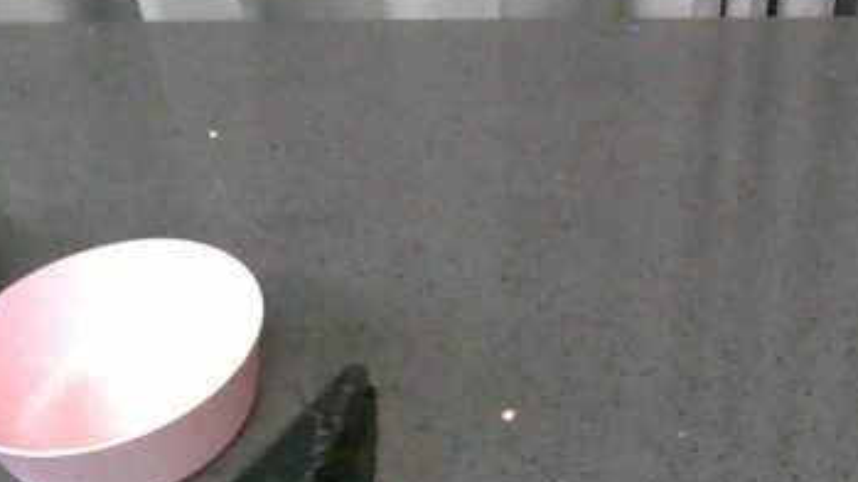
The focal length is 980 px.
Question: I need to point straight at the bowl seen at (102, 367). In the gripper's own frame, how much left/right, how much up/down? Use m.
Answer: left: 0.21 meters / down: 0.22 meters

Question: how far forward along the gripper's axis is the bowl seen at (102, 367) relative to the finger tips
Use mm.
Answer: 249 millimeters

